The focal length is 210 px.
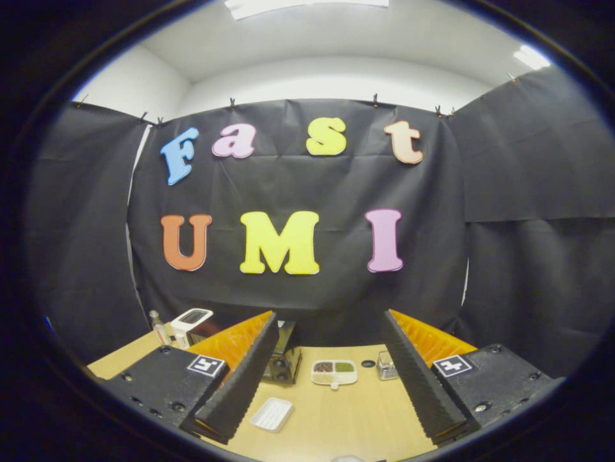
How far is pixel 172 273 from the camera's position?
89.4 centimetres

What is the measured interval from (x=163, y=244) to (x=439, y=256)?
4.534 ft

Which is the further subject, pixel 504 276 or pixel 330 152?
pixel 330 152

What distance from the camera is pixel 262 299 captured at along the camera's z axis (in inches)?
33.74

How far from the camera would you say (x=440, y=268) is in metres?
0.77

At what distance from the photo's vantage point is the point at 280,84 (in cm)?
93.4

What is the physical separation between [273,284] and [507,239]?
101.6 cm

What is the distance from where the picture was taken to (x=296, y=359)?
596 millimetres

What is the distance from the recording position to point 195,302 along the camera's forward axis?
0.87m

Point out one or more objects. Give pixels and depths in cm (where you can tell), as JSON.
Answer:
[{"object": "toaster oven", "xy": [282, 360], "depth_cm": 46.3}, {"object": "divided food dish", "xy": [334, 371], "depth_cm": 54.8}, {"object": "wooden table", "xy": [327, 417]}]

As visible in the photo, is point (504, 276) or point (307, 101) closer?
point (504, 276)

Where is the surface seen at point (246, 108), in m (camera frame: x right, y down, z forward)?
(-0.378, -0.798, 0.936)

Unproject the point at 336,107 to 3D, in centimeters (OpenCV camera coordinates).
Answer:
(12.5, -74.8, 89.3)

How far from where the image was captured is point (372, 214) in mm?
832

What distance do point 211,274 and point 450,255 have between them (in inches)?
43.86

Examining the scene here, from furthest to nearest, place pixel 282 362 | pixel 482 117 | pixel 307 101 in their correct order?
pixel 307 101
pixel 482 117
pixel 282 362

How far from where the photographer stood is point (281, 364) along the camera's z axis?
460 mm

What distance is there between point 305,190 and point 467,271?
0.89m
